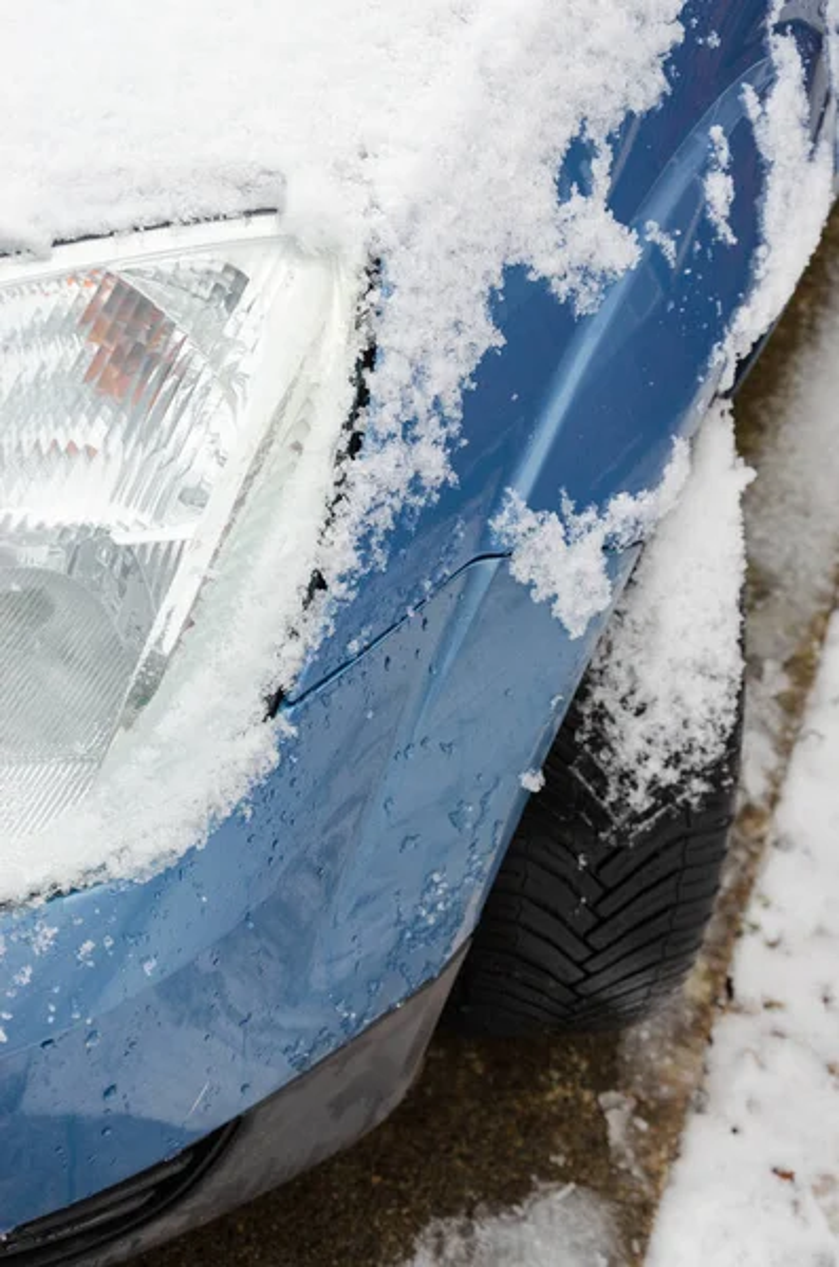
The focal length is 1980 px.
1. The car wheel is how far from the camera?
139.6 cm
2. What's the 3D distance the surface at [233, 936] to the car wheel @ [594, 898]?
35.5 cm
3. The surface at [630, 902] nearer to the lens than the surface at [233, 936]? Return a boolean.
false
